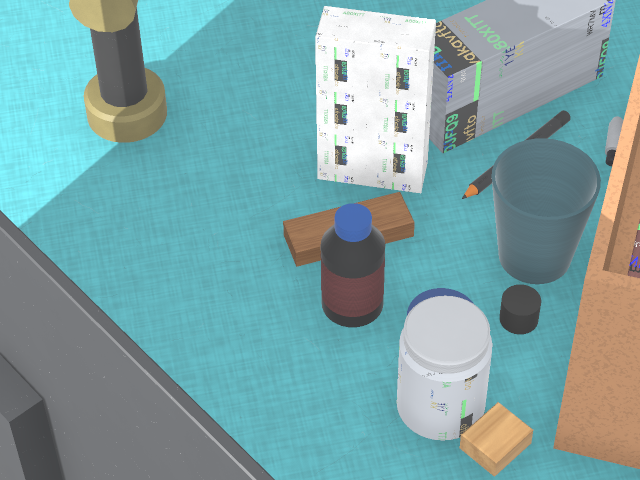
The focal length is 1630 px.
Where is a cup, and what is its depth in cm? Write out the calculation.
Pixel: (542, 192)
Opposite edges: (546, 139), (546, 282)
Apparent size = 282 - 139 = 143 px
Actual size ≈ 12.4 cm
Depth = focal length · actual size / apparent size = 1630 · 12.4 / 143 = 141.3 cm
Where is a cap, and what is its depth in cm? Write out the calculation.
Pixel: (520, 309)
Opposite edges: (516, 333), (523, 285)
Apparent size = √((523 - 516)² + (333 - 285)²) = 49 px
Actual size ≈ 4.1 cm
Depth = focal length · actual size / apparent size = 1630 · 4.1 / 49 = 136.4 cm
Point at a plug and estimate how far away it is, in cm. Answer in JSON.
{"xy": [613, 139], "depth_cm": 150.1}
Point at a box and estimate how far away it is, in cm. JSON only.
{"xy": [512, 62], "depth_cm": 147.3}
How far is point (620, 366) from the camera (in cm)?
120.1
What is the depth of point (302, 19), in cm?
162.9
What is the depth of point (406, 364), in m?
1.256
